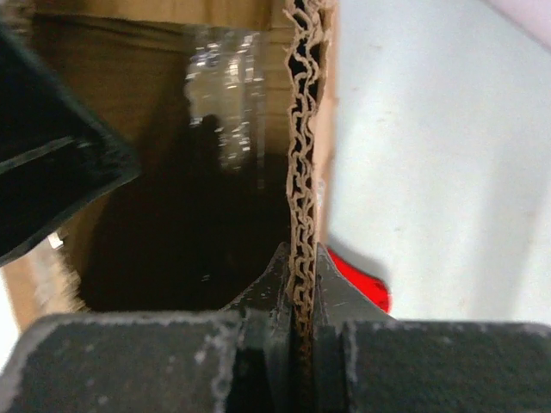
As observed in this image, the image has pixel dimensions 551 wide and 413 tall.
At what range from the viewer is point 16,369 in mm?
34

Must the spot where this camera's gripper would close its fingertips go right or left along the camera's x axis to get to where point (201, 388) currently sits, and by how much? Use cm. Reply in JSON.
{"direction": "left", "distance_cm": 1.8}

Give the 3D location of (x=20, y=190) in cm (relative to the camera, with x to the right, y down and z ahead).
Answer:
(-7.2, -0.5, 11.0)

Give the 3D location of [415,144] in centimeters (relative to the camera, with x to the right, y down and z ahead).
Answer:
(19.1, -8.4, 49.2)

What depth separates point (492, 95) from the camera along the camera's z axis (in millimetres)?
532

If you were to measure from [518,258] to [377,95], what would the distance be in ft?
1.030

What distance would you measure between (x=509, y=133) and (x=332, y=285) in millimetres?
564

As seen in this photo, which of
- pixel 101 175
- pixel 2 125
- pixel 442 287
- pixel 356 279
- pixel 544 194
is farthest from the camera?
pixel 544 194

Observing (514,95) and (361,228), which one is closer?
(361,228)

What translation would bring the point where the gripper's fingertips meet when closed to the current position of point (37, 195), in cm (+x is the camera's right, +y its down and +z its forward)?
(-8.2, -2.1, -3.3)

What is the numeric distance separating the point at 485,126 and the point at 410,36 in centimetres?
17.1

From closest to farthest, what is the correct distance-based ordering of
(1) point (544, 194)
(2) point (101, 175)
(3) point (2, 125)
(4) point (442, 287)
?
(3) point (2, 125) → (2) point (101, 175) → (4) point (442, 287) → (1) point (544, 194)

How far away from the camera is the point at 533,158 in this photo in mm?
537

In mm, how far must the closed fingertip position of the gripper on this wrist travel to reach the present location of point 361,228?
328

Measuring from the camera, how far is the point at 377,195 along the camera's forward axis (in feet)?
1.548

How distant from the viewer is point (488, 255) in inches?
19.70

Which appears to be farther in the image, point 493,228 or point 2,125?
point 493,228

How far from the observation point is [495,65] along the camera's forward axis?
54.0 centimetres

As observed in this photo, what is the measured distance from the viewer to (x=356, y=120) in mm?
476

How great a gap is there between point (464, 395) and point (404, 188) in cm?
48.0

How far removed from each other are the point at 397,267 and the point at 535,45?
442 millimetres

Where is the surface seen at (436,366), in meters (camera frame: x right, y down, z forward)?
(0.014, 0.014, 0.031)

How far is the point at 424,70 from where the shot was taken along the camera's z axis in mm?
509

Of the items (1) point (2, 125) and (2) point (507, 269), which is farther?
(2) point (507, 269)

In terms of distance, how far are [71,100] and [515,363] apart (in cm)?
13.5

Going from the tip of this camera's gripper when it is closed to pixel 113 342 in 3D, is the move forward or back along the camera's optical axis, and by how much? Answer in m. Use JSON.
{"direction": "back", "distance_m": 0.114}

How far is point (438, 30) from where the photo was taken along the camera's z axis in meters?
0.522
